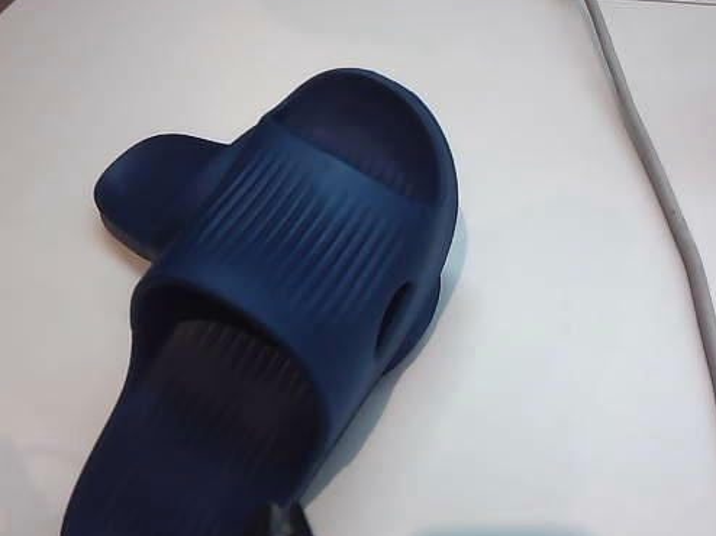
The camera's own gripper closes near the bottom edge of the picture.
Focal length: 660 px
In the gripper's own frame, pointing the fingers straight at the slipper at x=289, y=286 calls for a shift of 1.6 centimetres left and 6.3 centimetres down.
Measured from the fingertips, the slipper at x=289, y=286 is 16.8 centimetres away.
